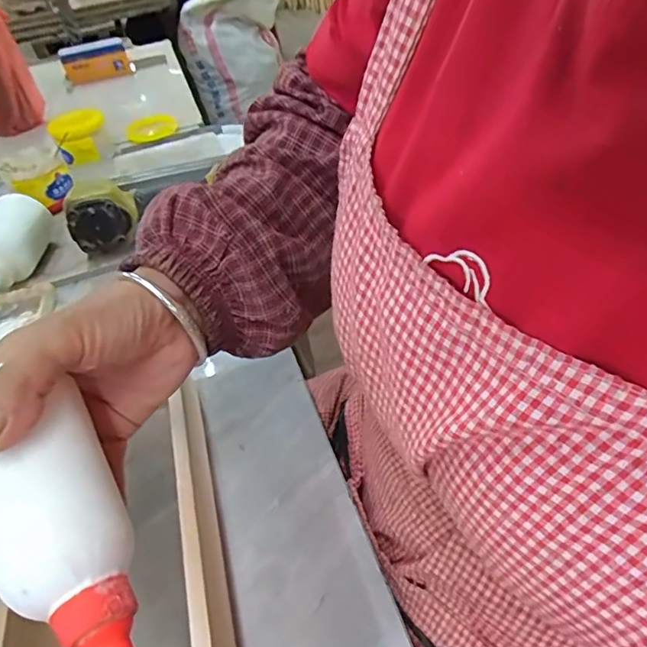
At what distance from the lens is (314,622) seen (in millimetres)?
279

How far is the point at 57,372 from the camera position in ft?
0.728

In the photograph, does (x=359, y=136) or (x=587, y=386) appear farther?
(x=359, y=136)

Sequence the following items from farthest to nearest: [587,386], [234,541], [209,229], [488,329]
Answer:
[234,541], [209,229], [488,329], [587,386]

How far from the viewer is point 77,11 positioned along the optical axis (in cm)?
176.9

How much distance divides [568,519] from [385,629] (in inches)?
6.92

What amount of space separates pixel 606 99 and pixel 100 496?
8.31 inches

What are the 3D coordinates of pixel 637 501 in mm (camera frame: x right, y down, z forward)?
(75, 43, 125)

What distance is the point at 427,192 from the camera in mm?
175

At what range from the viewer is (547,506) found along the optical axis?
0.470 feet

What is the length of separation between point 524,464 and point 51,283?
0.542 meters

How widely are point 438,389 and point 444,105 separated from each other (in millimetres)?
90

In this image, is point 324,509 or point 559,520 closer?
point 559,520

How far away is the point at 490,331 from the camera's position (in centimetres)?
15.0

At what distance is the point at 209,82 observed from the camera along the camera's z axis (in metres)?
2.161

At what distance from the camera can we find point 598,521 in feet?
0.435

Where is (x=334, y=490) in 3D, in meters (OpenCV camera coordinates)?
(0.007, 0.107, 0.336)

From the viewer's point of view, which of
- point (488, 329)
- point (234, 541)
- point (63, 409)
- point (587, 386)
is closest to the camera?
point (587, 386)

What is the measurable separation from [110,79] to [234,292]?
104.7 cm

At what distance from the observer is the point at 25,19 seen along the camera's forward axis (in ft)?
6.069

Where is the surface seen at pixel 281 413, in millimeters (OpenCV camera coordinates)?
(-31, 68, 396)

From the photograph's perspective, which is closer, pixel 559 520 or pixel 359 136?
pixel 559 520

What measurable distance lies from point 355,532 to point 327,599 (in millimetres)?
42
